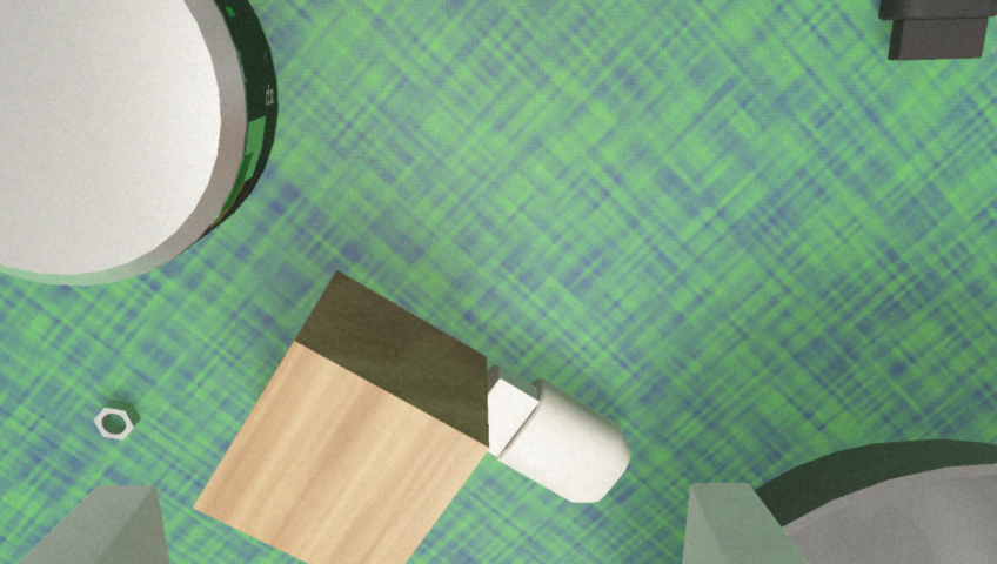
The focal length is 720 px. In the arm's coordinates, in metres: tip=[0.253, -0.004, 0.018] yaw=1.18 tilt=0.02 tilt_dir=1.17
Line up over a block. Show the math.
Block: pixel (355, 435)
Going straight down, the gripper lands at: (448, 321)
Gap right in the image ≈ -0.019 m
Gap up in the image ≈ -0.007 m
Image right, in the arm's axes = (cos(yaw), sin(yaw)) = (cos(1.18), sin(1.18)) = (0.381, 0.925)
Image up, in the arm's axes = (-sin(yaw), cos(yaw)) = (-0.925, 0.381)
Move = gap right × image right + gap up × image up = -0.019 × (0.381, 0.925) + (-0.007) × (-0.925, 0.381) = (-0.001, -0.020) m
New position = tip + move = (0.253, -0.004) + (-0.001, -0.020) = (0.252, -0.024) m
Length of the move = √((-0.001)² + (-0.020)²) = 0.02002 m
Lined up before moving (within 0.02 m)? 0.02002 ≥ 0.02, so no
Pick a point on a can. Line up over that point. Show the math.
Can: pixel (126, 131)
Going straight down, the gripper lands at: (448, 321)
Gap right in the image ≈ -0.065 m
Gap up in the image ≈ 0.058 m
Image right, in the arm's axes = (cos(yaw), sin(yaw)) = (cos(1.18), sin(1.18)) = (0.381, 0.925)
Image up, in the arm's axes = (-sin(yaw), cos(yaw)) = (-0.925, 0.381)
Move = gap right × image right + gap up × image up = -0.065 × (0.381, 0.925) + 0.058 × (-0.925, 0.381) = (-0.078, -0.038) m
New position = tip + move = (0.253, -0.004) + (-0.078, -0.038) = (0.175, -0.042) m
Length of the move = √((-0.078)² + (-0.038)²) = 0.087 m
Lined up before moving (within 0.02 m)? 0.087 ≥ 0.02, so no
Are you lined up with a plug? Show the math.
Plug: pixel (554, 437)
Going straight down, the gripper lands at: (448, 321)
Gap right in the image ≈ 0.029 m
Gap up in the image ≈ -0.026 m
Image right, in the arm's axes = (cos(yaw), sin(yaw)) = (cos(1.18), sin(1.18)) = (0.381, 0.925)
Image up, in the arm's axes = (-sin(yaw), cos(yaw)) = (-0.925, 0.381)
Move = gap right × image right + gap up × image up = 0.029 × (0.381, 0.925) + (-0.026) × (-0.925, 0.381) = (0.035, 0.017) m
New position = tip + move = (0.253, -0.004) + (0.035, 0.017) = (0.288, 0.013) m
Length of the move = √(0.035² + 0.017²) = 0.039 m
Lined up (within 0.02 m)? 0.039 ≥ 0.02, so no
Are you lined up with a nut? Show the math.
Nut: pixel (111, 425)
Going straight down, the gripper lands at: (448, 321)
Gap right in the image ≈ -0.098 m
Gap up in the image ≈ -0.031 m
Image right, in the arm's axes = (cos(yaw), sin(yaw)) = (cos(1.18), sin(1.18)) = (0.381, 0.925)
Image up, in the arm's axes = (-sin(yaw), cos(yaw)) = (-0.925, 0.381)
Move = gap right × image right + gap up × image up = -0.098 × (0.381, 0.925) + (-0.031) × (-0.925, 0.381) = (-0.009, -0.102) m
New position = tip + move = (0.253, -0.004) + (-0.009, -0.102) = (0.244, -0.106) m
Length of the move = √((-0.009)² + (-0.102)²) = 0.102 m
Lined up (within 0.02 m)? 0.102 ≥ 0.02, so no
